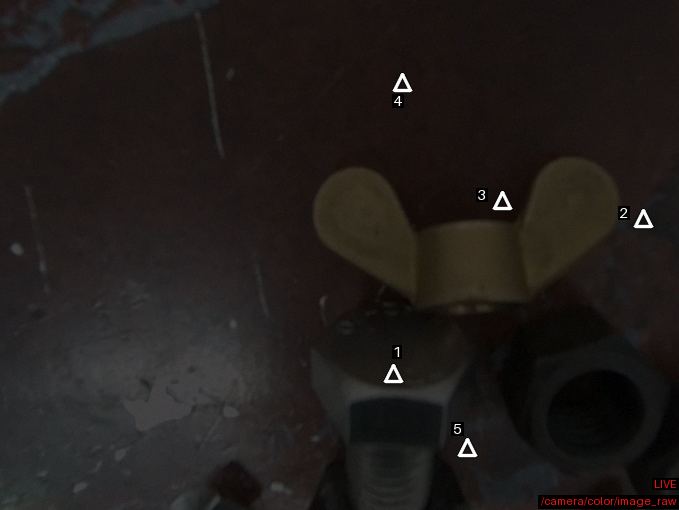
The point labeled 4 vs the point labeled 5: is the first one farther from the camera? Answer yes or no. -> No
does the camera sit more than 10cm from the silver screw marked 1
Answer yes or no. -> No
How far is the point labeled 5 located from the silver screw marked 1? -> 3.9cm
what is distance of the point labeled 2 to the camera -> 7.9cm
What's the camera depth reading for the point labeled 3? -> 8.0cm
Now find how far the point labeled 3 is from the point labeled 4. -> 2.6cm
